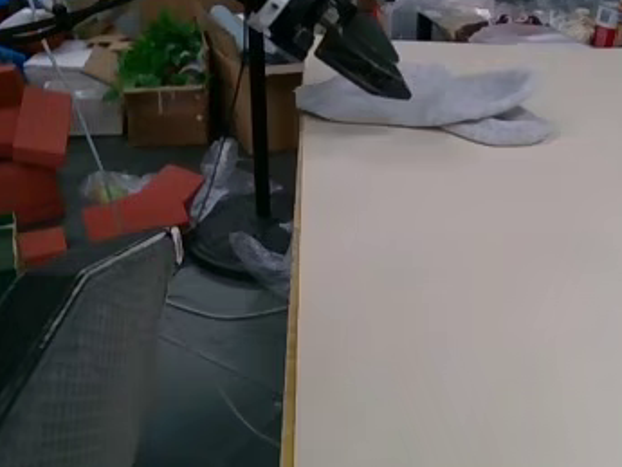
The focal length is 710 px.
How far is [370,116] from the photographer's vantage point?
1.679 ft

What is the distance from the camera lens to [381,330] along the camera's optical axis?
30.6 centimetres

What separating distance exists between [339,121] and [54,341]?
0.46 metres

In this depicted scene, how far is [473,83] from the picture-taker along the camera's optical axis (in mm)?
559

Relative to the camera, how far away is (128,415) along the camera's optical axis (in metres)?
0.09

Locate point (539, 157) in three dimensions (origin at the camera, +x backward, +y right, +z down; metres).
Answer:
(-0.463, 0.154, -0.051)

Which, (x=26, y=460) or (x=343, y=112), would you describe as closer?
(x=26, y=460)

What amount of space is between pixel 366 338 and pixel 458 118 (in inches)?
9.97

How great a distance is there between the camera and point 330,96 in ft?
1.73

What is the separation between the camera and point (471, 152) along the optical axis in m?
0.47

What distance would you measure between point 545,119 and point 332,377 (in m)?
0.31

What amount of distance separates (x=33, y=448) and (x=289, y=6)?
42.3cm

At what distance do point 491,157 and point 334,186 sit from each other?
0.377 ft

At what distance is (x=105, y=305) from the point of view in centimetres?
8.1

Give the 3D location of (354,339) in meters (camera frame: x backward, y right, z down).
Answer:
(-0.301, 0.019, 0.044)

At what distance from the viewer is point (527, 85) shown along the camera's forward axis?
1.701 feet

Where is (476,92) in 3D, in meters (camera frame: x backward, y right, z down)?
(-0.542, 0.130, -0.111)

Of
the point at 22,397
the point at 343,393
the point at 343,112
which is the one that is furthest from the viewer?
the point at 343,112

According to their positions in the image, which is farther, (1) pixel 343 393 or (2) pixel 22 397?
(1) pixel 343 393

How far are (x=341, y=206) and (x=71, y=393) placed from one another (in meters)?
0.34

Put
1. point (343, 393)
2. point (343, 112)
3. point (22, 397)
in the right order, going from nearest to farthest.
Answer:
1. point (22, 397)
2. point (343, 393)
3. point (343, 112)

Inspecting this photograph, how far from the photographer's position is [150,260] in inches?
3.81
